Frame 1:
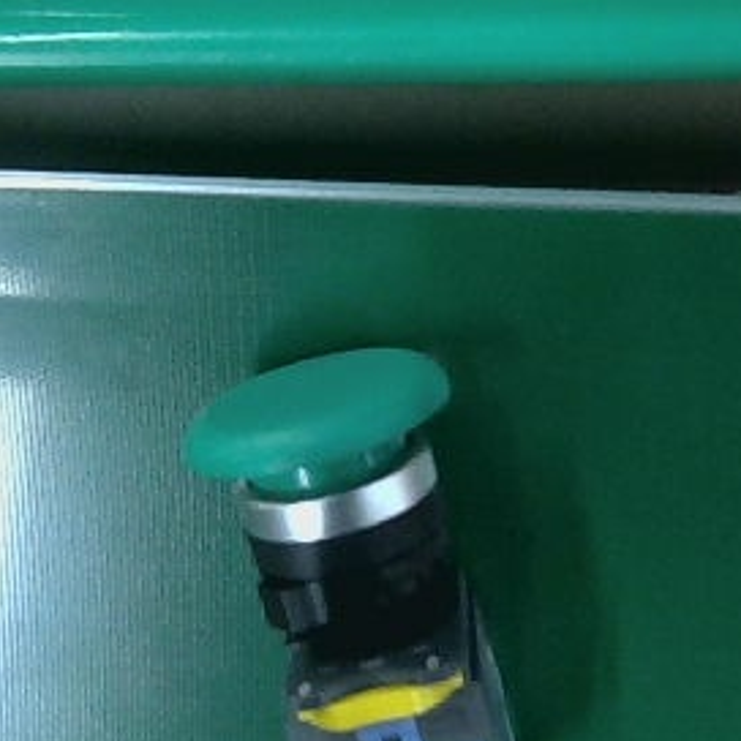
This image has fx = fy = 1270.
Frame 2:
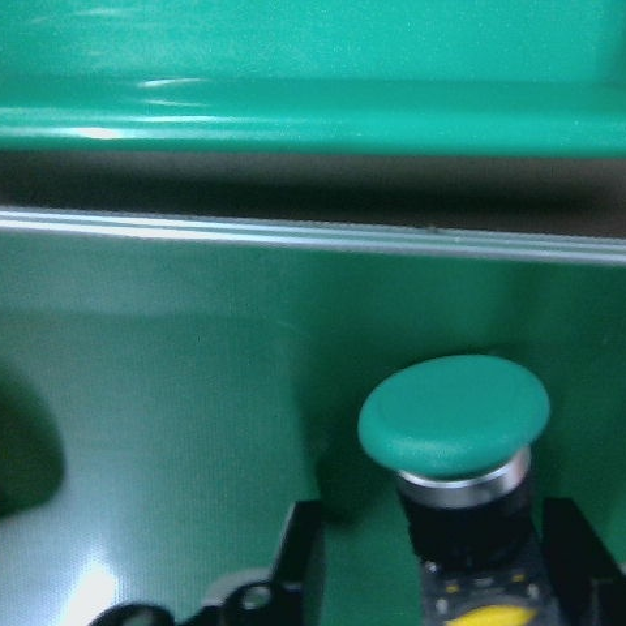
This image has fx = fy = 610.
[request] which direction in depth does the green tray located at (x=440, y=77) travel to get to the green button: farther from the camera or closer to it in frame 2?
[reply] closer
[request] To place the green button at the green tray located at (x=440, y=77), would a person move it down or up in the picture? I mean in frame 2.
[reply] up
